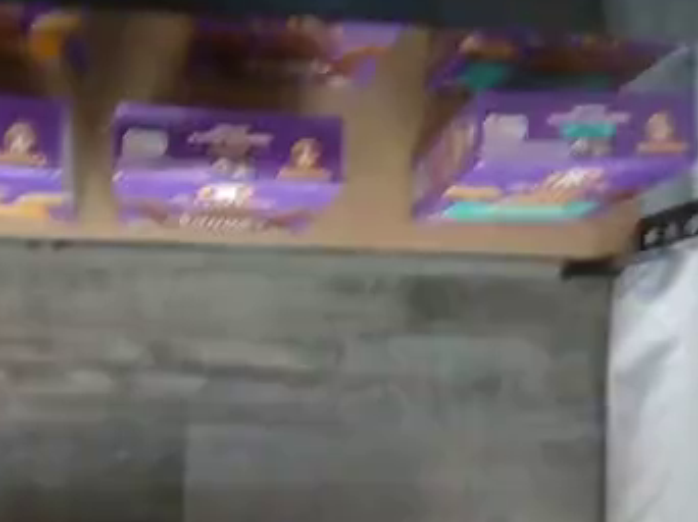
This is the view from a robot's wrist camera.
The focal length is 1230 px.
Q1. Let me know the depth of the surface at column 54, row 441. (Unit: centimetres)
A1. The camera is 96.8 centimetres from the surface at column 54, row 441.

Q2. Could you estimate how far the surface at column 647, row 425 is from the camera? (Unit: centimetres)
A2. 98.5 centimetres.

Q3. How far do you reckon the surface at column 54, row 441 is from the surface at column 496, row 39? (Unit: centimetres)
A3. I get 46.3 centimetres.

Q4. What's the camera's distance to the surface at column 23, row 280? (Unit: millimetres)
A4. Maybe 976 millimetres.

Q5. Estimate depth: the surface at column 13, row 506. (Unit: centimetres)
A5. Roughly 95.8 centimetres.

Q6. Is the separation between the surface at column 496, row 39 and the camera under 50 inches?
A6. Yes.

